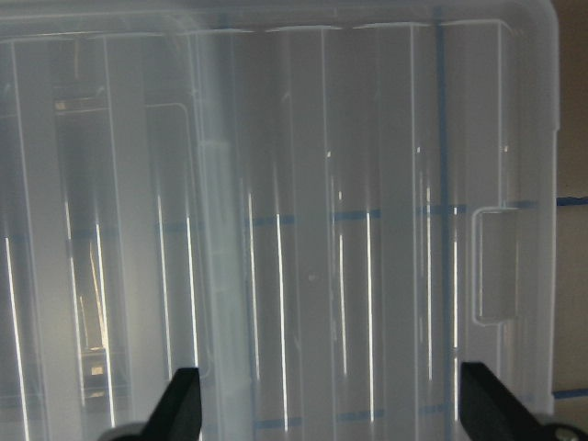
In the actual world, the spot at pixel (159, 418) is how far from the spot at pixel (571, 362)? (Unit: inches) They're about 22 inches apart.
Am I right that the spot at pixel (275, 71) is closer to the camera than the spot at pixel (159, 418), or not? No.
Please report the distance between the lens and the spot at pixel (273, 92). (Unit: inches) It's 19 inches away.
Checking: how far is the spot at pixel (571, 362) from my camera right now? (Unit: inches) The spot at pixel (571, 362) sits about 21 inches away.
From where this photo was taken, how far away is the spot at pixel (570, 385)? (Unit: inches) Approximately 21 inches.
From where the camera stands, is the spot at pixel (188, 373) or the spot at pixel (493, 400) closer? The spot at pixel (493, 400) is closer.
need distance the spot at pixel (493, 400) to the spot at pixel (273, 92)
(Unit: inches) 16 inches
